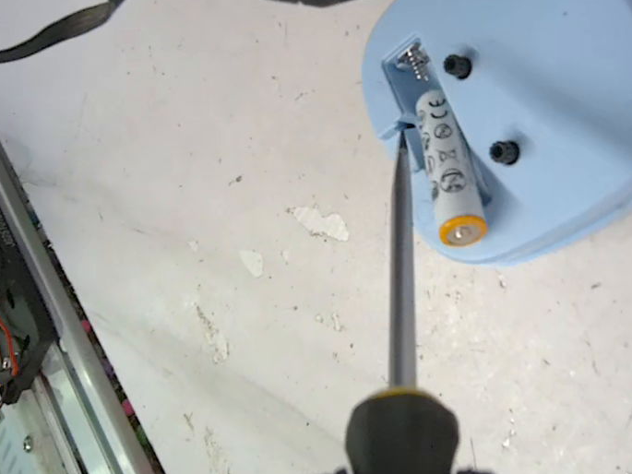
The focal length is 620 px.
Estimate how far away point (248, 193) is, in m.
0.304
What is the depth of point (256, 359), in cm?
29.6
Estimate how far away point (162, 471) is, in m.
0.362
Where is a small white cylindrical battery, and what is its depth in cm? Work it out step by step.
Location: (459, 219)
Opposite edges: (428, 91), (466, 246)
Apparent span = √((466 − 428)² + (246 − 91)²) = 160 px
True span ≈ 4.7 cm
Distance from the camera = focal length × true span ÷ apparent span = 620 × 4.7 ÷ 160 = 18.2 cm
